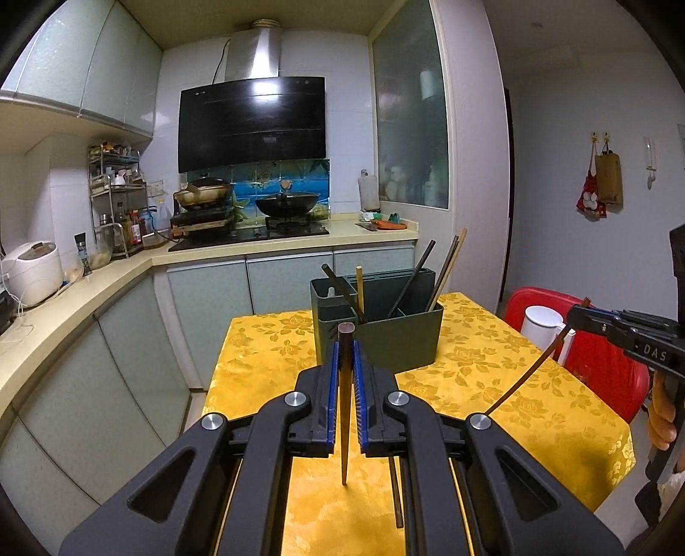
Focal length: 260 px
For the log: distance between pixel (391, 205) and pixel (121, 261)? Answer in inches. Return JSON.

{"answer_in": 56.1}

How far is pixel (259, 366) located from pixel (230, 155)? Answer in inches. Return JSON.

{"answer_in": 48.1}

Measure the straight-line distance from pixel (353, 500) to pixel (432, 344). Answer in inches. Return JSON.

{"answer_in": 11.5}

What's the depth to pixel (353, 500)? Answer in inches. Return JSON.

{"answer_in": 8.6}

